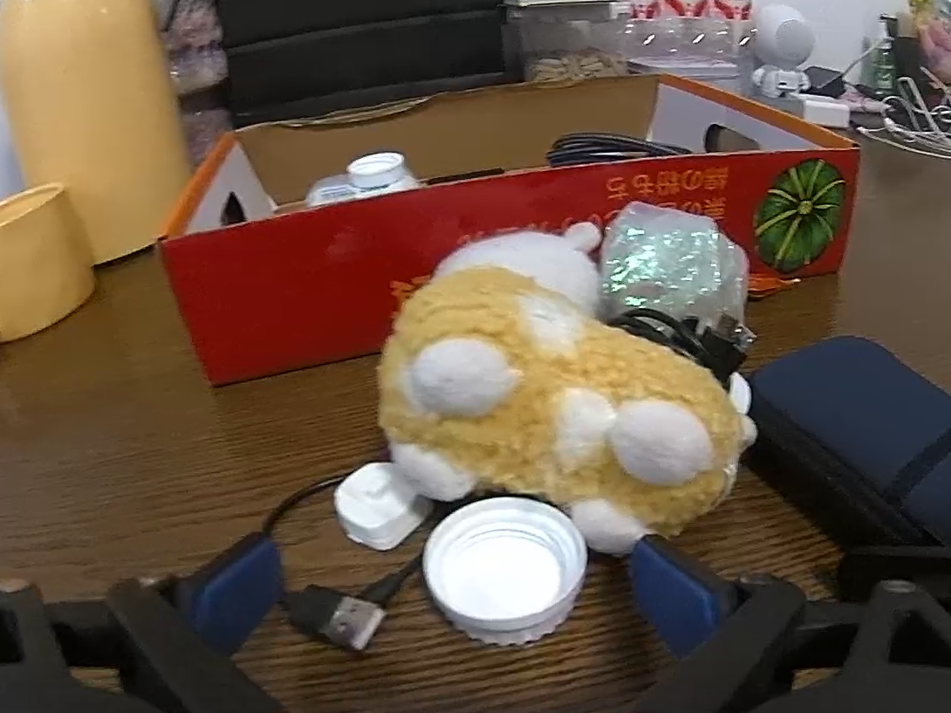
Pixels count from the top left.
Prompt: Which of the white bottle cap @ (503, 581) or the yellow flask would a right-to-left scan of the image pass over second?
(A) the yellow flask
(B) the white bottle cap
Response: A

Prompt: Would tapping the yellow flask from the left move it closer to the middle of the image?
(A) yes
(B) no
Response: A

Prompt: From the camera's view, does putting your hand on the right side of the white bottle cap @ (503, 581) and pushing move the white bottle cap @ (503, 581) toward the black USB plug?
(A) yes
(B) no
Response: A

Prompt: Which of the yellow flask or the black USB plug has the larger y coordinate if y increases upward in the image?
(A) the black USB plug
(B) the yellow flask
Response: B

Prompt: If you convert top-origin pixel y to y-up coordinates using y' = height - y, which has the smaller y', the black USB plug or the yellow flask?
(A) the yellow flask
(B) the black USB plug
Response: B

